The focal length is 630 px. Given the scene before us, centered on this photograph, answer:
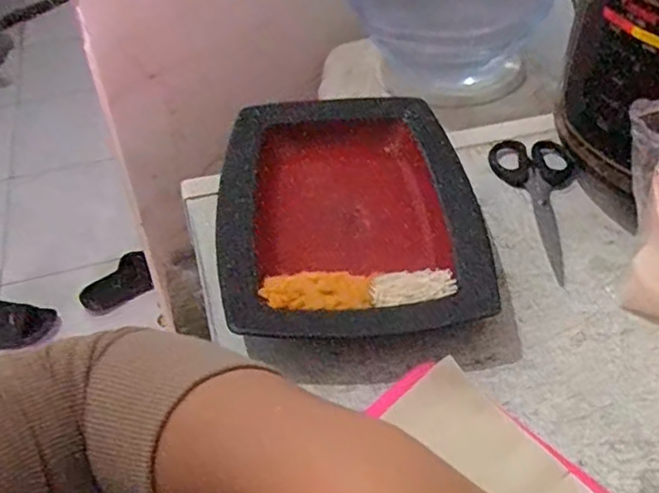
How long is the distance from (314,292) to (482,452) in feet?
0.423

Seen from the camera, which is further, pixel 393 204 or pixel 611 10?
pixel 393 204

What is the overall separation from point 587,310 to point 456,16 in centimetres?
40.9

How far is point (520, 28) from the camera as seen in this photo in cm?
69.9

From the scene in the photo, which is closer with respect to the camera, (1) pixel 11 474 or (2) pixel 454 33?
(1) pixel 11 474

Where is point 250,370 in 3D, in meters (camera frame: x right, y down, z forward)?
(-0.036, 0.057, 0.289)

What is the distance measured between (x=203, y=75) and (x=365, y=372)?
0.649 m

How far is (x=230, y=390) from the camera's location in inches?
10.91

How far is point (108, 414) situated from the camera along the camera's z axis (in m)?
0.307

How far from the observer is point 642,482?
30.7cm

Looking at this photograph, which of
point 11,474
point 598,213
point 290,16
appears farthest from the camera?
point 290,16

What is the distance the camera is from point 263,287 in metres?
0.376

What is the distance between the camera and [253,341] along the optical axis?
1.140 feet

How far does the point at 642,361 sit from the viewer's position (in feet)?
1.180

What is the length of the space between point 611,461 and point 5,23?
283.9cm

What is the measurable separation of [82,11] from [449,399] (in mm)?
714

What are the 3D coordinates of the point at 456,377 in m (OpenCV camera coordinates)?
(0.067, 0.069, 0.333)

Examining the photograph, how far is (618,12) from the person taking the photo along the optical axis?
0.370 meters

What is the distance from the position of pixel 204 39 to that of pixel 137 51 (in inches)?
3.55

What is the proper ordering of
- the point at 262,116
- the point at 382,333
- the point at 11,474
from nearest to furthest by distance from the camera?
the point at 11,474 → the point at 382,333 → the point at 262,116

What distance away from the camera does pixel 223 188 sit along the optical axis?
45.3 cm

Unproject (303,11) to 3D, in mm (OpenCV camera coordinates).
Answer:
(-36, -322, 867)

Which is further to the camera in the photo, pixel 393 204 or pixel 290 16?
pixel 290 16
